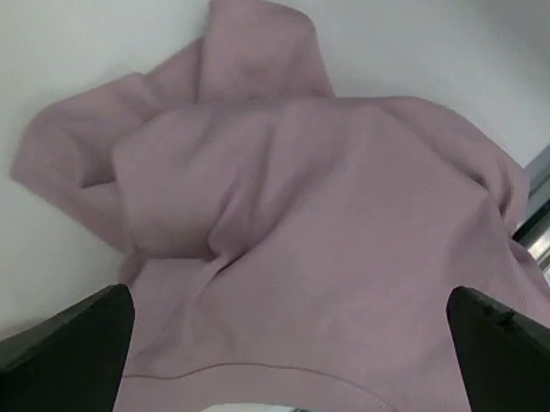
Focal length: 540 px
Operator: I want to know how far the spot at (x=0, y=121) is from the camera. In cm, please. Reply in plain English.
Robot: The spot at (x=0, y=121) appears at a camera distance of 34.3 centimeters.
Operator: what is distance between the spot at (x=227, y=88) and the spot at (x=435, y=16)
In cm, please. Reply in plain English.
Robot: The vector from the spot at (x=227, y=88) to the spot at (x=435, y=16) has a length of 15.1 centimeters.
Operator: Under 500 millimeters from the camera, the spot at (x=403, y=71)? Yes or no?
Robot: yes
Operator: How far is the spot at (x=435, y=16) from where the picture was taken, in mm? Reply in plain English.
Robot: The camera sees the spot at (x=435, y=16) at a depth of 366 millimeters.
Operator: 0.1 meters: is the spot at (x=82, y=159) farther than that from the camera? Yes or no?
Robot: yes
